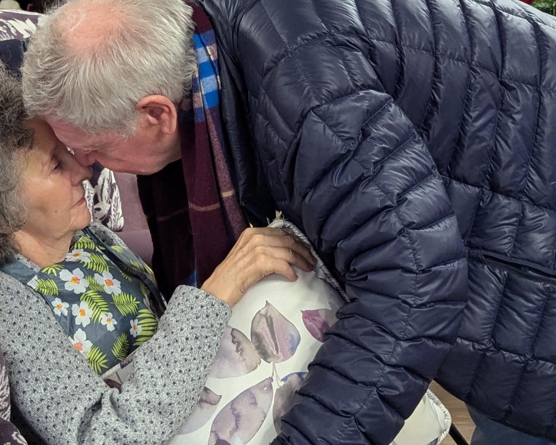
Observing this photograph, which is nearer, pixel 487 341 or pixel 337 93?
pixel 337 93

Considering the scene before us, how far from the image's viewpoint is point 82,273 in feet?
4.26

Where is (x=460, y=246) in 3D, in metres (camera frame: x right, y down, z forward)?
(0.25, 0.03, 1.08)

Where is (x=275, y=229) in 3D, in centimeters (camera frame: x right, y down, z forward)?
(0, 1, 122)

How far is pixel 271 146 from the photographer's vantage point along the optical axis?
1079mm

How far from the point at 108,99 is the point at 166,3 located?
0.17 m

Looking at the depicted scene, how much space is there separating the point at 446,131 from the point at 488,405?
478 mm

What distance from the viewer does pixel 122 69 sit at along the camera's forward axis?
1088 mm

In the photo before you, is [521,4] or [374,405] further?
[521,4]

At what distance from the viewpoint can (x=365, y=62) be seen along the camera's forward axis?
3.45 feet

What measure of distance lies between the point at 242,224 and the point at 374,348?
14.0 inches

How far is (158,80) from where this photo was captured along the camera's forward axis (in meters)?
1.12

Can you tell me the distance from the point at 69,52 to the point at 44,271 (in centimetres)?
36

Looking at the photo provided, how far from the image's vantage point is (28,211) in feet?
4.03

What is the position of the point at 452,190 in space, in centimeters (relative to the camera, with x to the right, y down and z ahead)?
(27, -5, 118)

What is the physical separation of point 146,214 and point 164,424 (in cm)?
58

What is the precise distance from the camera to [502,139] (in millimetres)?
1175

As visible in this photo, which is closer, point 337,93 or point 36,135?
point 337,93

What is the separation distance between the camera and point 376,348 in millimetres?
1052

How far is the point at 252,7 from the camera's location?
43.0 inches

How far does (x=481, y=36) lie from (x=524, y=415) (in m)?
0.63
